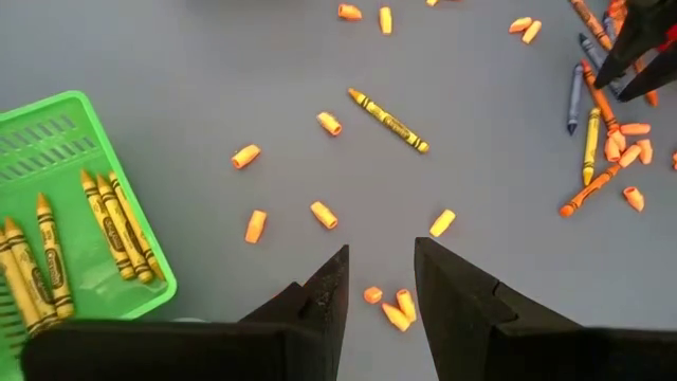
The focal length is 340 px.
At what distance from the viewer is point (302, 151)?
30.0cm

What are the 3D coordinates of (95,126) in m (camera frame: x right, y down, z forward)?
(-0.160, -0.044, 0.221)

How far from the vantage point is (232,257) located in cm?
26.6

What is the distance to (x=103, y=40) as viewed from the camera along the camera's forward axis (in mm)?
299

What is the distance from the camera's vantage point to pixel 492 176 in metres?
0.325

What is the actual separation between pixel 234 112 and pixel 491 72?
0.876 feet

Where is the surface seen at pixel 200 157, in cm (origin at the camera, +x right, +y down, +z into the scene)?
(-11.7, -3.0, 28.4)

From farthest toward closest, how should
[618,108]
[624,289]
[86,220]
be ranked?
1. [618,108]
2. [624,289]
3. [86,220]

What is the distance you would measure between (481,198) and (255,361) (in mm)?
313

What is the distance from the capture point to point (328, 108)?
317 millimetres

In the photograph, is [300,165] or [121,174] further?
[300,165]

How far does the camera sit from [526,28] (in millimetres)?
387

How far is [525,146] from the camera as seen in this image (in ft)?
1.120

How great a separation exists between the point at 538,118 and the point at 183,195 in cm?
35.1

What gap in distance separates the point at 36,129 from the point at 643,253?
1.695 feet

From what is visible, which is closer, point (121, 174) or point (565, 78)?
point (121, 174)

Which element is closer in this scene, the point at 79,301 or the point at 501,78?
the point at 79,301

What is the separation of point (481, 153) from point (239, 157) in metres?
0.225

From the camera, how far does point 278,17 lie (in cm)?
33.6

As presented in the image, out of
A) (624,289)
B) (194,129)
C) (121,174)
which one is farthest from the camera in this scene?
(624,289)

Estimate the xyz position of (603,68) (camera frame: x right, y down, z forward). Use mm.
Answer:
(274, -131, 355)

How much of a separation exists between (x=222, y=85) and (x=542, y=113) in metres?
0.322

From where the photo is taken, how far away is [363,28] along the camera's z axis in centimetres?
35.0
